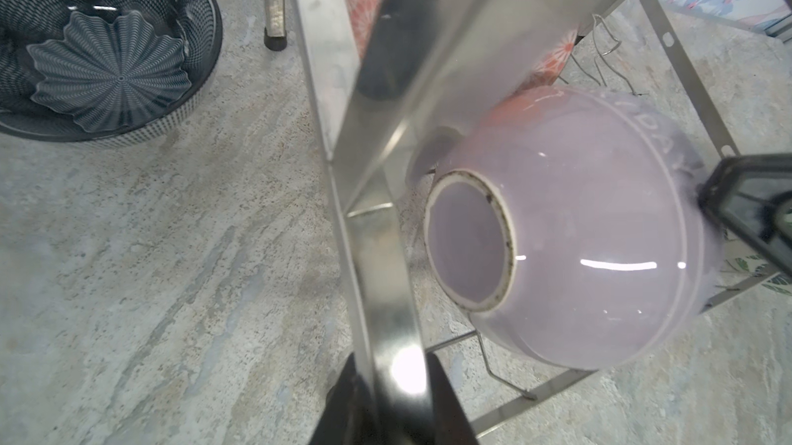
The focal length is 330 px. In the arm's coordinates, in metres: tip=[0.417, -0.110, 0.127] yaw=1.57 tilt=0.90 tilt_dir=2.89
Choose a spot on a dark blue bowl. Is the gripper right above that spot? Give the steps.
Dark blue bowl: at (67, 27)
Spot straight below the gripper: (335, 348)
Error right in the picture ~ -0.160 m
Error up in the picture ~ 0.155 m
Picture right, in the arm's axes = (cos(yaw), sin(yaw)) = (cos(1.57), sin(1.57)) = (0.001, 1.000)
Picture up, in the arm's axes = (-sin(yaw), cos(yaw)) = (-1.000, 0.001)
Move = error right * picture right + error up * picture up = -0.160 * (0.001, 1.000) + 0.155 * (-1.000, 0.001) = (-0.155, -0.160) m
New position = tip + move = (0.417, -0.110) + (-0.155, -0.160) = (0.262, -0.270) m
Length of the move = sqrt((-0.155)**2 + (-0.160)**2) = 0.223 m
Lined up (within 0.02 m)? 0.223 >= 0.02, so no
